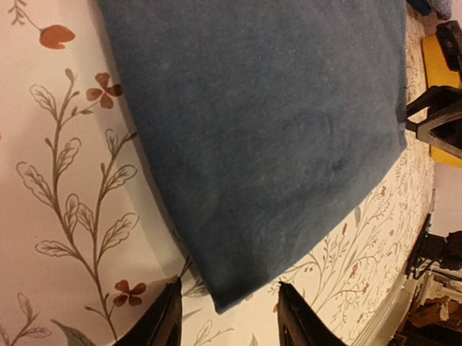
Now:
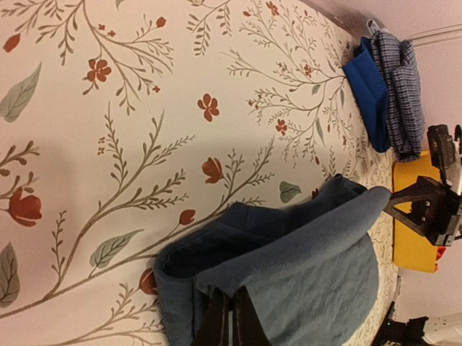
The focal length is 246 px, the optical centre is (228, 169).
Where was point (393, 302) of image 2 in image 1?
[428, 214]
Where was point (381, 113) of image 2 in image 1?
out of view
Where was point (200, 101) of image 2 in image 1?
out of view
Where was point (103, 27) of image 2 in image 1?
out of view
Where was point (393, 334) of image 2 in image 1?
[432, 249]
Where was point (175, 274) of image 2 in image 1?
moved
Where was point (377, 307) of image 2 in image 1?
[417, 202]
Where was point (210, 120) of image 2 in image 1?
out of view
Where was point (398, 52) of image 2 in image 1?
out of view
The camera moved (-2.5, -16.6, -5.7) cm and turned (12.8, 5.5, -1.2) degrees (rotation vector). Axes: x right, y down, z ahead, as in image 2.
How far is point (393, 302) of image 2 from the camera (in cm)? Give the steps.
Match in image 1: (428, 214)
Lens distortion: too large to triangulate
Estimated depth ≈ 56.2 cm
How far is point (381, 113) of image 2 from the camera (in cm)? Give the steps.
Match in image 1: out of view, so can't triangulate
Estimated depth ≈ 33.4 cm
